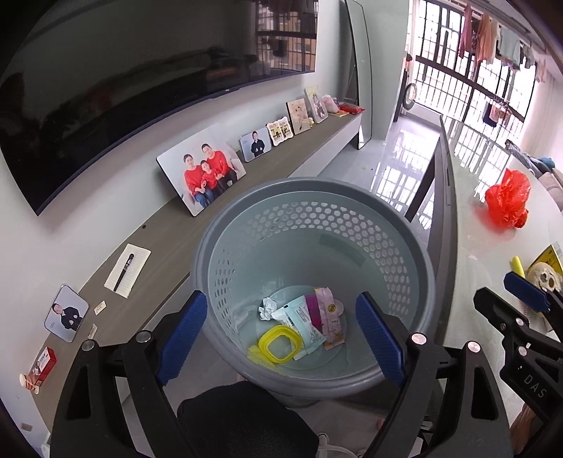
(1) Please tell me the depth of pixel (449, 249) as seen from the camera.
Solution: 21.6 centimeters.
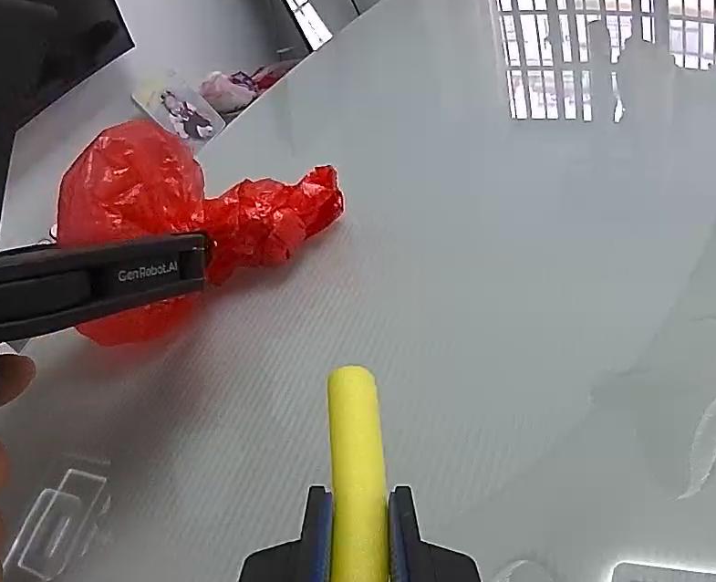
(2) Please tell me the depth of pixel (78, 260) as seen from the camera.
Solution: 14.3 centimeters.
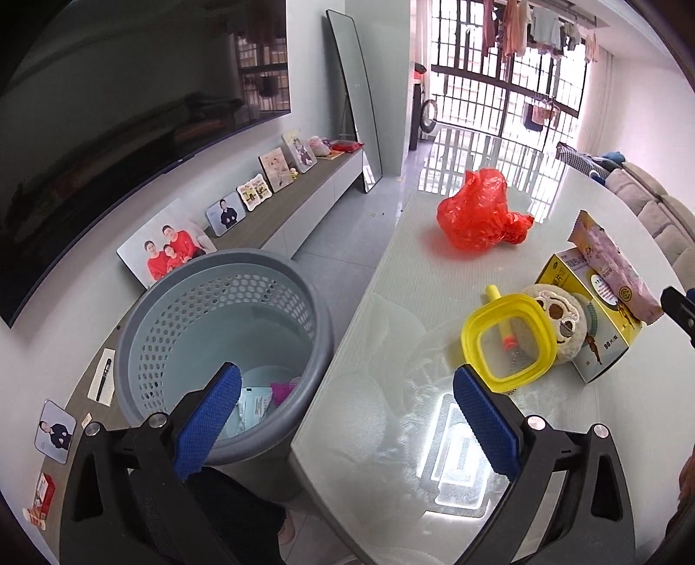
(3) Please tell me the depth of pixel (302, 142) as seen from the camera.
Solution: 130.1 centimeters.
